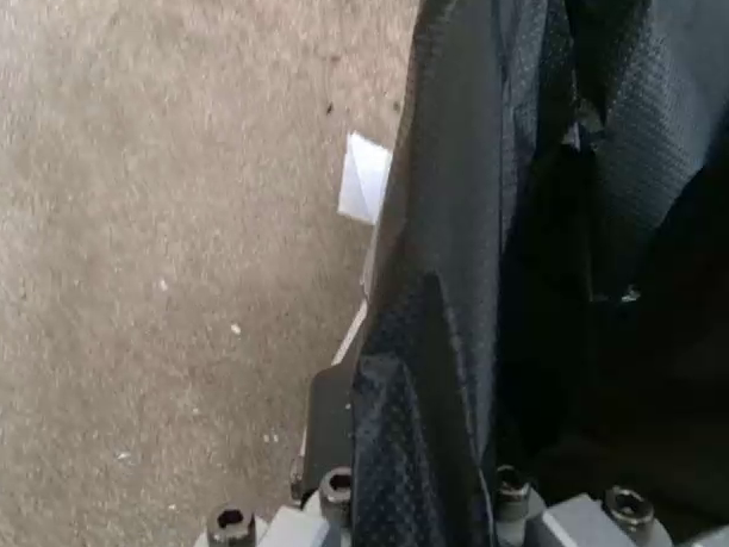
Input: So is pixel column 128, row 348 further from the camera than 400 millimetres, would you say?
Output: No.
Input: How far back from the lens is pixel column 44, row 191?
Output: 348 millimetres.
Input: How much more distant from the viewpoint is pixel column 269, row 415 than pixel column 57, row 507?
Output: 56 millimetres.
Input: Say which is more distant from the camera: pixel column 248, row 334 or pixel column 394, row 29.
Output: Pixel column 394, row 29.
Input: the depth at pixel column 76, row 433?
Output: 315 millimetres.
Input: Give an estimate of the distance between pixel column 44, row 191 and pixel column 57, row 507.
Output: 143 millimetres.
